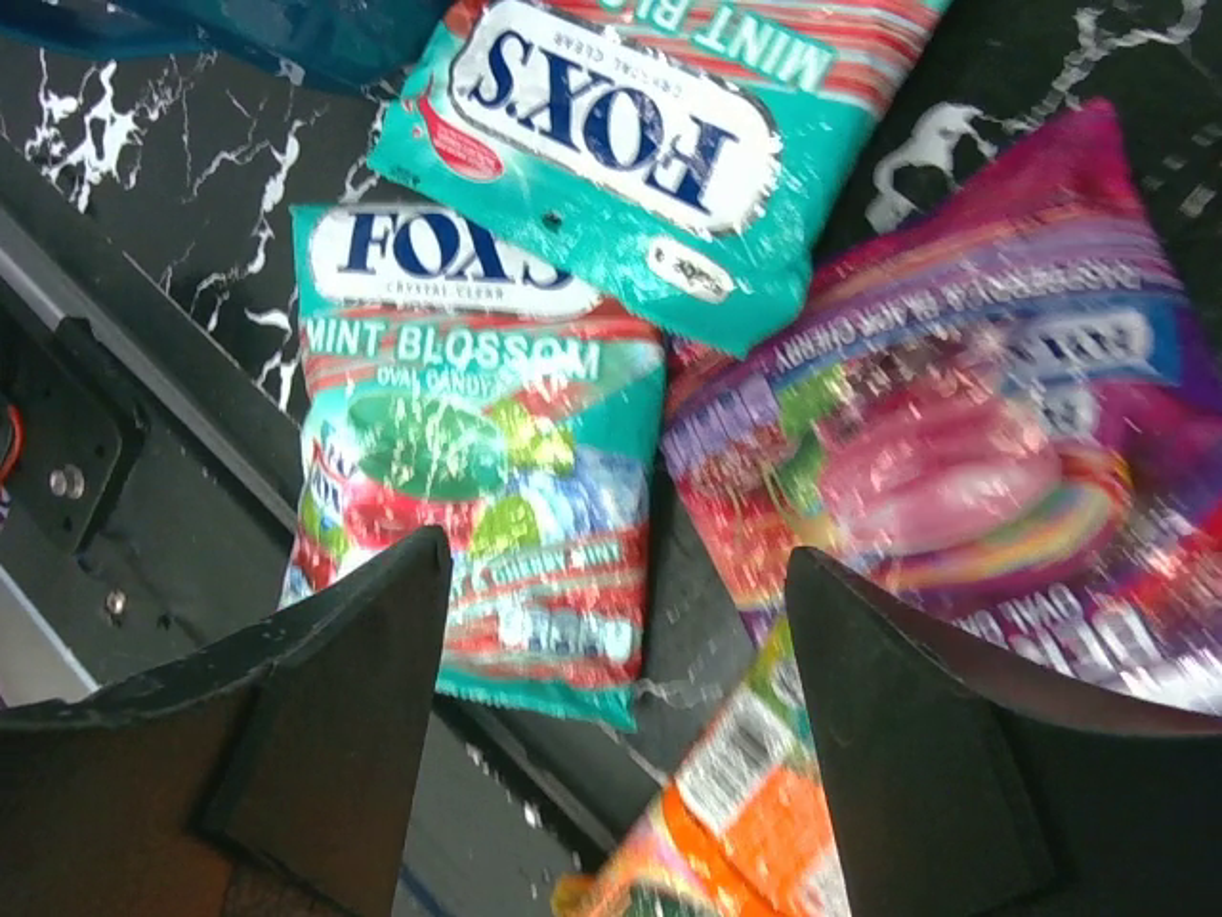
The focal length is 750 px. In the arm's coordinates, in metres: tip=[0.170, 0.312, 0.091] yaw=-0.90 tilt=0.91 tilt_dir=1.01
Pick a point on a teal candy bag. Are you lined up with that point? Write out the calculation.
Teal candy bag: at (485, 392)
Going straight down, the gripper lands at: (704, 530)
Offset right in the picture: about -0.057 m
Offset up in the picture: about 0.039 m
Picture right, in the arm's axes = (cos(yaw), sin(yaw)) = (cos(-0.90), sin(-0.90)) = (0.622, -0.783)
Picture up, in the arm's axes = (-sin(yaw), cos(yaw)) = (0.783, 0.622)
Move = offset right * picture right + offset up * picture up = -0.057 * (0.622, -0.783) + 0.039 * (0.783, 0.622) = (-0.005, 0.069) m
Goal = tip + move = (0.170, 0.312) + (-0.005, 0.069) = (0.165, 0.381) m
Distance to move = sqrt((-0.005)^2 + 0.069^2) = 0.069 m
Lined up (within 0.02 m)? 0.069 >= 0.02, so no
